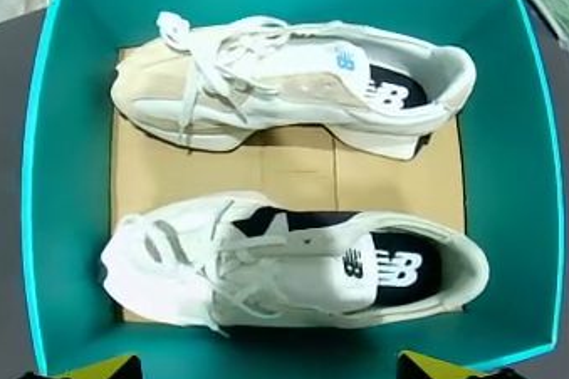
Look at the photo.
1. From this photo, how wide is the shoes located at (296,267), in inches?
Approx. 3.1 inches
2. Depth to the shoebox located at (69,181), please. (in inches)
Approx. 8.9 inches
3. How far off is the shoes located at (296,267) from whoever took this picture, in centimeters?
Approx. 22.8 centimeters
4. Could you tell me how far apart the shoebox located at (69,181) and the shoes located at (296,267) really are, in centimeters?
Approx. 17.1 centimeters
